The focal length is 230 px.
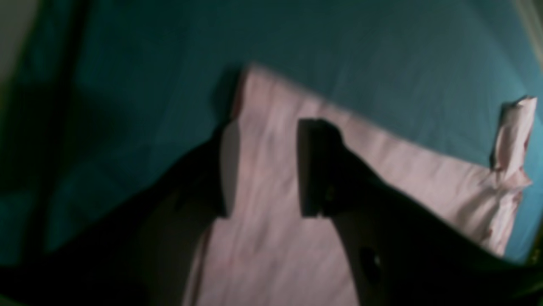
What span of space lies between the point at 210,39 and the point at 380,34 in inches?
6.20

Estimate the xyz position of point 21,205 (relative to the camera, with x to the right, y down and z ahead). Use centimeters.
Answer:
(-12.4, 2.4, 11.0)

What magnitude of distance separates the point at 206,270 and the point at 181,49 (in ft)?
0.477

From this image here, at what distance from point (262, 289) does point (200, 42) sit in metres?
0.189

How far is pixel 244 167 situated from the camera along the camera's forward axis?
165 mm

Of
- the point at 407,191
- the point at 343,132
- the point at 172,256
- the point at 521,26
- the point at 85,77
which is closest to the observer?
the point at 172,256

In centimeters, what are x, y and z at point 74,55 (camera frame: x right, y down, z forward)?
(-9.9, -4.9, 11.1)

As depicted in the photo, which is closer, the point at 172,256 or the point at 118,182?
the point at 172,256

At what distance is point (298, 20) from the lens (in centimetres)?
16.7

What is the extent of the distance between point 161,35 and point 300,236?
0.585 ft

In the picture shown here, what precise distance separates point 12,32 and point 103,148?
61 mm

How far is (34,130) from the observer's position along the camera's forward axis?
108mm

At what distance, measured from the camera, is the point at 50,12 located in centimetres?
10.5

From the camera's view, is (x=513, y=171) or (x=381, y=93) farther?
(x=513, y=171)

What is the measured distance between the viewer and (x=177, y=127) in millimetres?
139

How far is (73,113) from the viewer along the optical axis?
4.51 inches

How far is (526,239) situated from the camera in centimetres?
58.4

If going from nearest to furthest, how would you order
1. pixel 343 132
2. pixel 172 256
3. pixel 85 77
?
pixel 172 256 → pixel 85 77 → pixel 343 132

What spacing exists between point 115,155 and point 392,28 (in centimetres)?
24.9

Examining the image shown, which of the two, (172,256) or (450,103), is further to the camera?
(450,103)

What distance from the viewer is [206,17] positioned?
137 millimetres

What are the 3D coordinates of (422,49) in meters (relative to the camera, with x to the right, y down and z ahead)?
(0.157, -0.113, 0.245)

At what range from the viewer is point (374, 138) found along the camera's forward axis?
228 mm
